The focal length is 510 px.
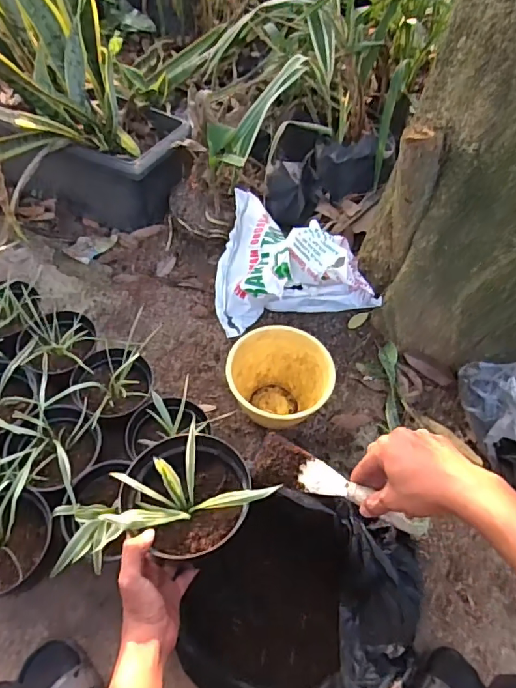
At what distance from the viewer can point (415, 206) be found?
2.623ft

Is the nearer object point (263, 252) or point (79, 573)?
point (79, 573)

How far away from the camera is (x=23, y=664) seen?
26.26 inches

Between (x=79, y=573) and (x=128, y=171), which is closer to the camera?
(x=79, y=573)

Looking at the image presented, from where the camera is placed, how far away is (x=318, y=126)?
114.2 centimetres

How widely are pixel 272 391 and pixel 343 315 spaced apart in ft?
0.78

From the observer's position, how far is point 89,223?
1.23m

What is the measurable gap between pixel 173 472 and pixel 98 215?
0.83 metres

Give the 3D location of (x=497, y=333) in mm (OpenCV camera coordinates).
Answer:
(397, -17, 838)

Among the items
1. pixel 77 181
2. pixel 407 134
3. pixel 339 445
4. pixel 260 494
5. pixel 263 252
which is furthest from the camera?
pixel 77 181

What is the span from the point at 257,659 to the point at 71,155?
101.5 cm

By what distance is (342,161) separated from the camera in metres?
1.15

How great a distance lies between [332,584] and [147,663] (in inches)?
13.72

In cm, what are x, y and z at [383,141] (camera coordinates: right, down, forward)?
(27.2, -44.0, 109.7)

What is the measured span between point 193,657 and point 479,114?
0.83 meters

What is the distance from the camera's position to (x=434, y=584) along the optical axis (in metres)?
0.78

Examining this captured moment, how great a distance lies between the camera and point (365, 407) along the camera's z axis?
94.0cm

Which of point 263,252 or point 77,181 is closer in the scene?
point 263,252

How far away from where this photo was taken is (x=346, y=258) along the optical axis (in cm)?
92.5

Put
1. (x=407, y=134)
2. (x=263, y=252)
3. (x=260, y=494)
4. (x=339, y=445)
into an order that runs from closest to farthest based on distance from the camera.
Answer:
1. (x=260, y=494)
2. (x=407, y=134)
3. (x=339, y=445)
4. (x=263, y=252)

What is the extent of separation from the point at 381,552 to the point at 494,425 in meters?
0.30

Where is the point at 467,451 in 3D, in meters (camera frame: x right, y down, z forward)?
(0.366, 0.187, 0.883)

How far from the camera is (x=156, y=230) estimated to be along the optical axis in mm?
1186
